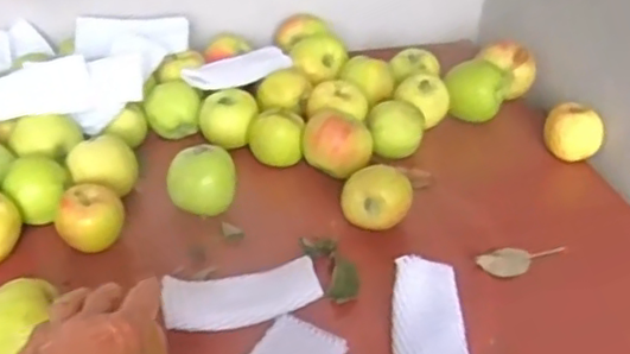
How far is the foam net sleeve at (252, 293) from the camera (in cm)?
58.6
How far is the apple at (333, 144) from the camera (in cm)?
73.6
